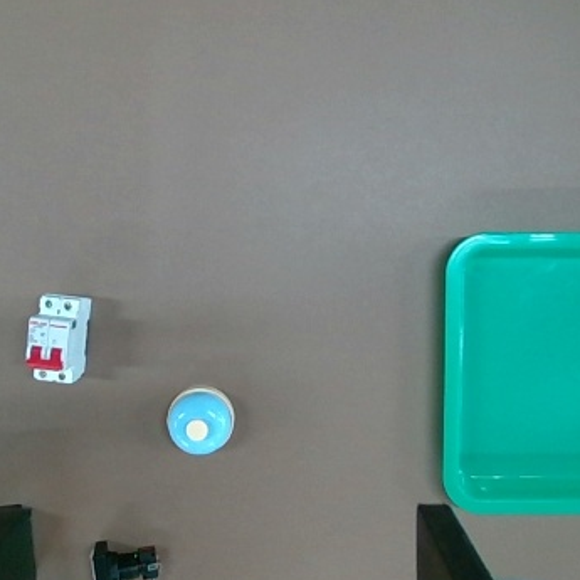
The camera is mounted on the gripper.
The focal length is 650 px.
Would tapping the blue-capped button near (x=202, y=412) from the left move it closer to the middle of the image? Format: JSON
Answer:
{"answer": "yes"}
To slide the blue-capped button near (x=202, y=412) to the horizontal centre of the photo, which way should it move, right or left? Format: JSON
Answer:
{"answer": "right"}
